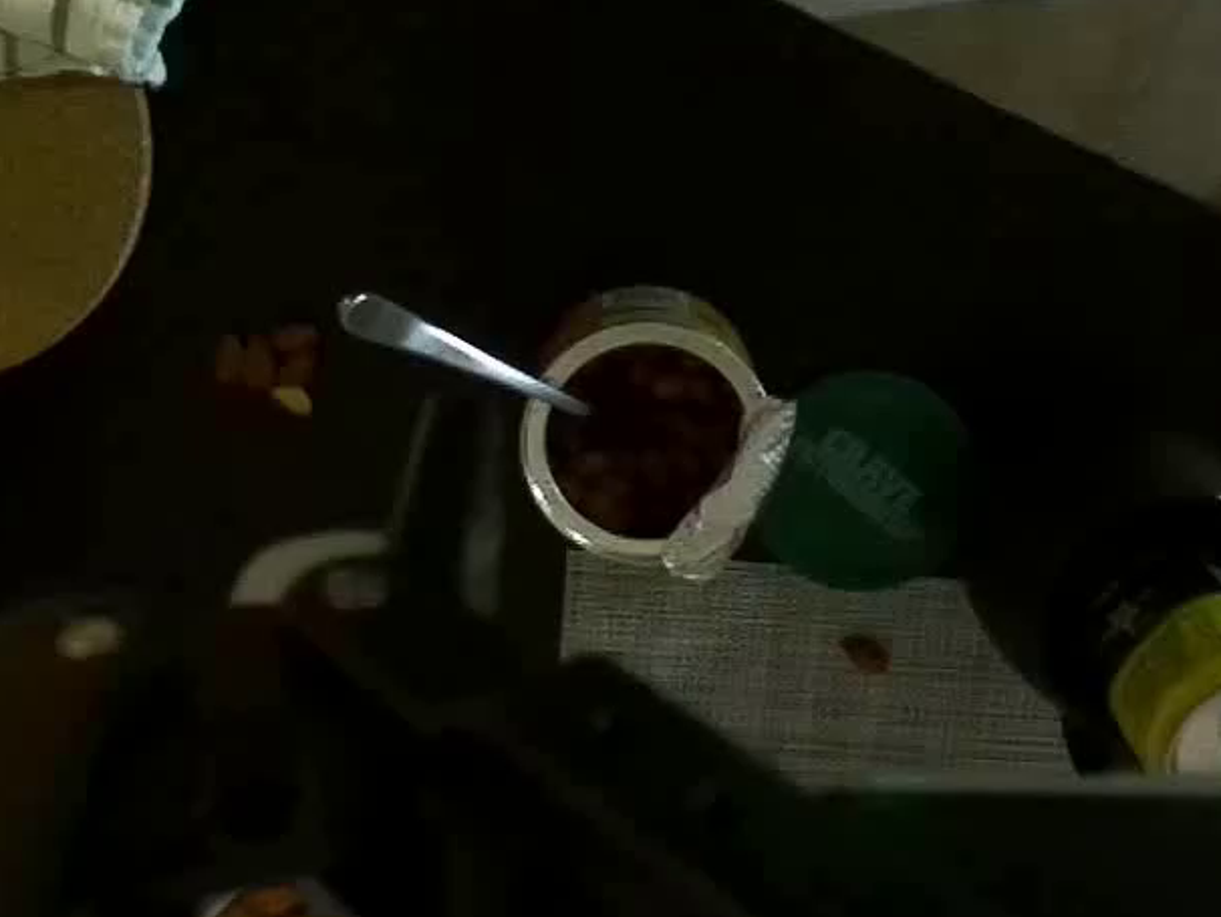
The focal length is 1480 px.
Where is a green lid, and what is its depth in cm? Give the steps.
Location: (857, 520)
Edge pixels: (835, 587), (906, 379)
Span in pixels = sqrt((906 - 835)^2 + (587 - 379)^2) = 220 px
Physical span: about 8.6 cm
Depth = focal length * physical span / span in pixels = 1480 * 8.6 / 220 = 57.9 cm
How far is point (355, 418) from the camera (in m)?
0.561
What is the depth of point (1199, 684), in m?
0.428
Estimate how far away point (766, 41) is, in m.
0.532
